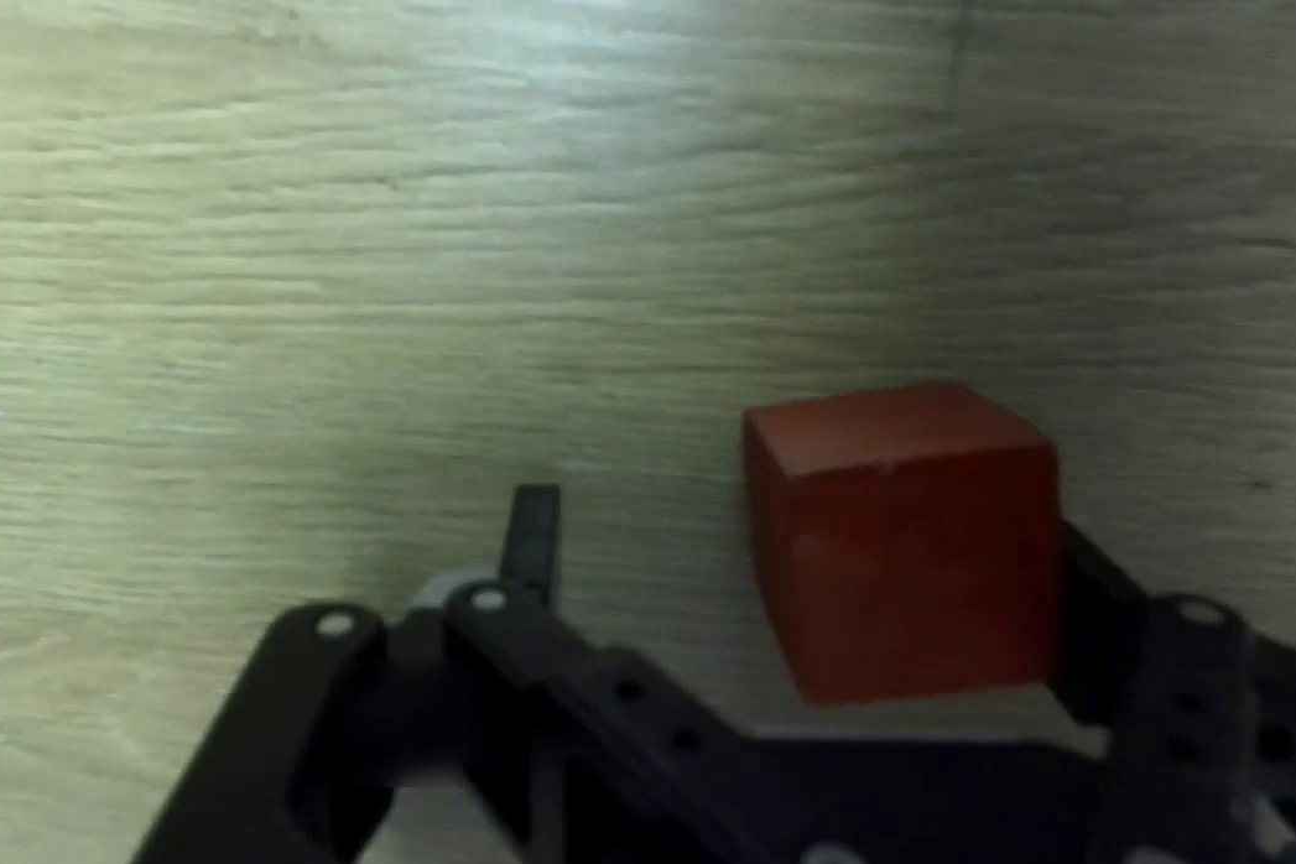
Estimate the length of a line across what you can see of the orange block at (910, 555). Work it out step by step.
Real size: about 5.4 cm
Edges: (890, 389), (928, 697)
Size in pixels = sqrt((928 - 890)^2 + (697 - 389)^2) = 310 px
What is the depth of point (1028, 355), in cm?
17.1
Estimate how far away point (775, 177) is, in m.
0.164
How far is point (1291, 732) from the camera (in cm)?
11.2
